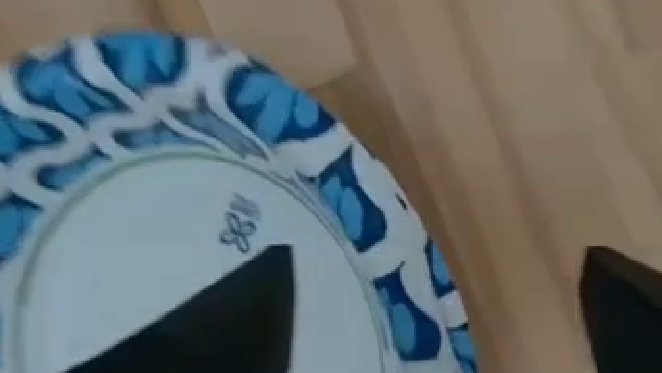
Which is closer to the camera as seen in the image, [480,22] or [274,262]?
[274,262]

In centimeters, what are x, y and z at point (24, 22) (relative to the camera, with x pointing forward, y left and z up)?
(22.6, 10.7, 5.8)

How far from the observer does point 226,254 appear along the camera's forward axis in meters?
0.192

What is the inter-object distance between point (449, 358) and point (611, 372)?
48 millimetres

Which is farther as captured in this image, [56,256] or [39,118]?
[56,256]

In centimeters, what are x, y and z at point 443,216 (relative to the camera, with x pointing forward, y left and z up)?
(17.9, -3.3, -0.8)

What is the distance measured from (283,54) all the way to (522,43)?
0.071 metres

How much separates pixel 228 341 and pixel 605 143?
0.412ft

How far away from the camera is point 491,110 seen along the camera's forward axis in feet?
0.563

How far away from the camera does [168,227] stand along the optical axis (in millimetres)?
199

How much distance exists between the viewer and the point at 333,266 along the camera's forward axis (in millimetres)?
177

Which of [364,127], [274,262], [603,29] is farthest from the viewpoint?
[364,127]

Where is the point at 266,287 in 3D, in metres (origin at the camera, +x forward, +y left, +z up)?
(0.089, 0.009, -0.014)

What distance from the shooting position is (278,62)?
7.58 inches

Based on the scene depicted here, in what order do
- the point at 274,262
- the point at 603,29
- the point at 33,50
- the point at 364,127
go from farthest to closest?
the point at 33,50 > the point at 364,127 > the point at 603,29 > the point at 274,262

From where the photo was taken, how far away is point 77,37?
0.716ft

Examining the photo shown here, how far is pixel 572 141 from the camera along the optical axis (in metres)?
0.165

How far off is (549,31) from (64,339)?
177 mm

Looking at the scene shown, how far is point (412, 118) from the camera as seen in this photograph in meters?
0.180

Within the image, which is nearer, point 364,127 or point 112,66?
point 112,66

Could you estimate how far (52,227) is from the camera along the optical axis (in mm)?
200
